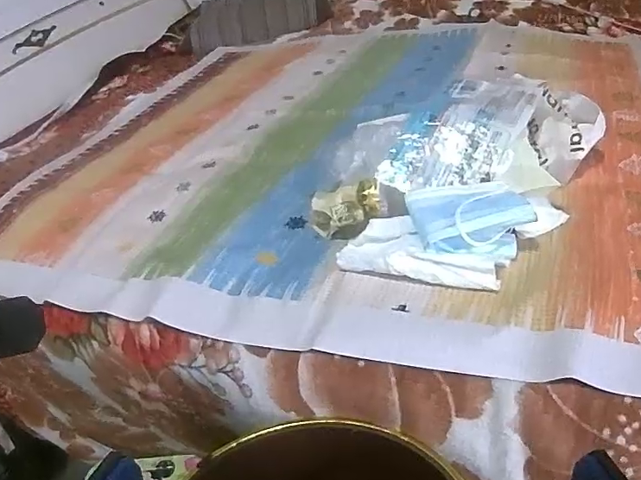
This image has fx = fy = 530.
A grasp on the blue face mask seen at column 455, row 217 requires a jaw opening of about 3.7 inches.
